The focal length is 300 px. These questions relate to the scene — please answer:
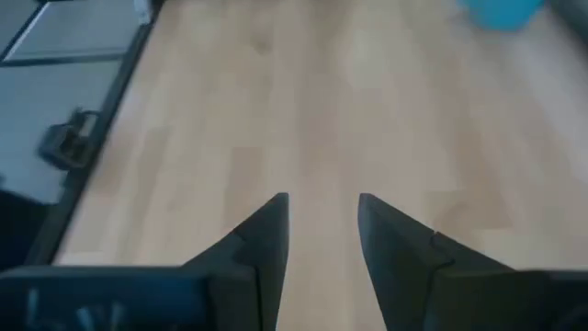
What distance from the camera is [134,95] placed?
0.470 m

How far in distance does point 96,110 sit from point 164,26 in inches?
8.68

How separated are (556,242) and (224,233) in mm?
352

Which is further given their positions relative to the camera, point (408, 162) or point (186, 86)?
point (186, 86)

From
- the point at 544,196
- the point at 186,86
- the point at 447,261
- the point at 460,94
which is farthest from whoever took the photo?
the point at 186,86

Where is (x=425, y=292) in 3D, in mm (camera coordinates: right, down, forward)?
(27, 27, 61)

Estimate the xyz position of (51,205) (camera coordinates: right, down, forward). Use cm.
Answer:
(-30.1, 5.1, 36.8)

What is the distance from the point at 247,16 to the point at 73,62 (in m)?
0.323

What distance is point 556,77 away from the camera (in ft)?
1.405

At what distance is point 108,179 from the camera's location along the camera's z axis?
387 millimetres

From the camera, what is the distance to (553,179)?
34.5 cm

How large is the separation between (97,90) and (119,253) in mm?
291

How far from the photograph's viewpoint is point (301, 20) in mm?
541

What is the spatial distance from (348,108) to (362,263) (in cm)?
21.5

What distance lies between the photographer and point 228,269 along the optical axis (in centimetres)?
5.8

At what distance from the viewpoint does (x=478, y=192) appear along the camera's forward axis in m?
0.343

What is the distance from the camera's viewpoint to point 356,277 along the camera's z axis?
30.2 centimetres

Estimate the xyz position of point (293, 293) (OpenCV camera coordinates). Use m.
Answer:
(0.000, 0.129, 0.298)

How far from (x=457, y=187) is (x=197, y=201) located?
30.9 centimetres

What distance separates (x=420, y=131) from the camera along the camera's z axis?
39.5 cm

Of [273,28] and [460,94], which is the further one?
[273,28]

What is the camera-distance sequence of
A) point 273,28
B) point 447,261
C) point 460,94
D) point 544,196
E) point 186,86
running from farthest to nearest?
point 273,28, point 186,86, point 460,94, point 544,196, point 447,261

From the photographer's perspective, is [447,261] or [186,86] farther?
[186,86]
